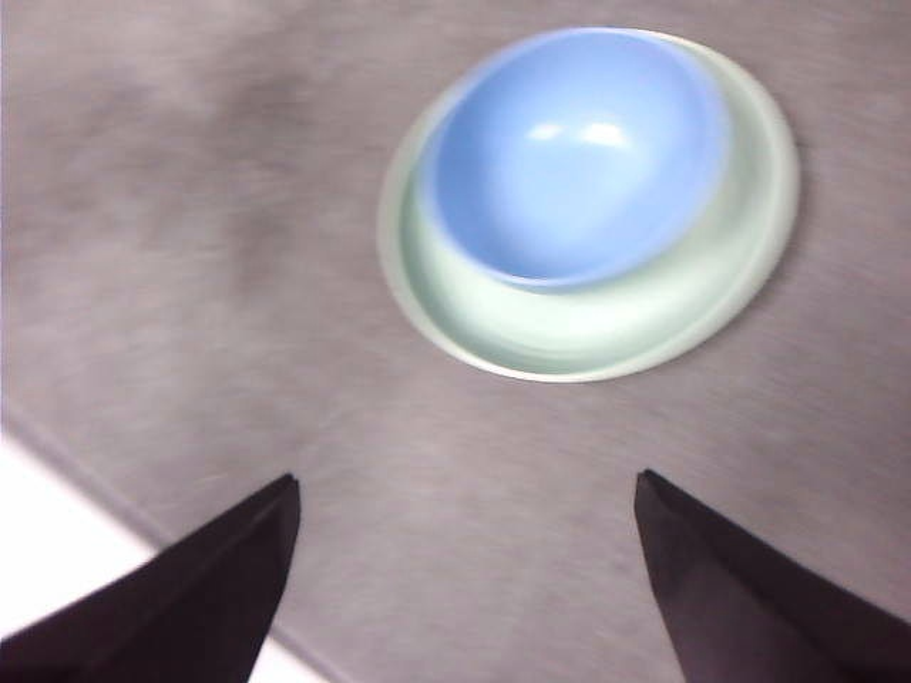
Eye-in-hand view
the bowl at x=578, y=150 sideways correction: right by 6.3 cm
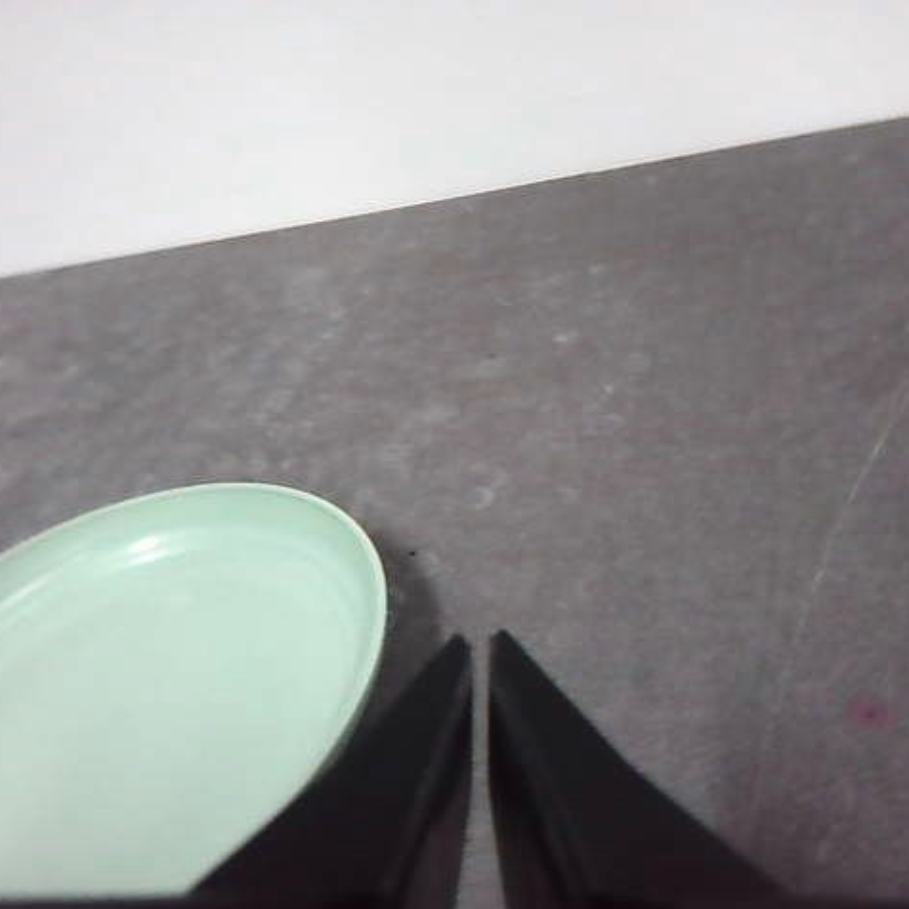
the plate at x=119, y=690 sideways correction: left by 12.7 cm
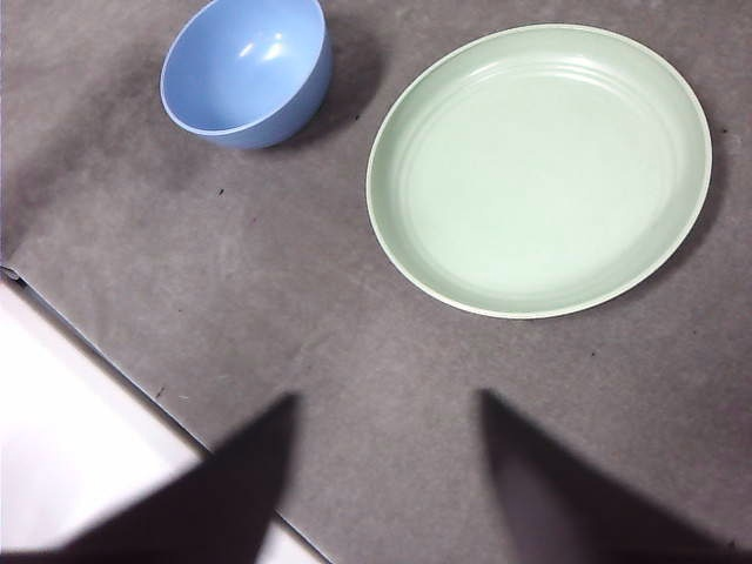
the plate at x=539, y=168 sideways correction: right by 9.9 cm
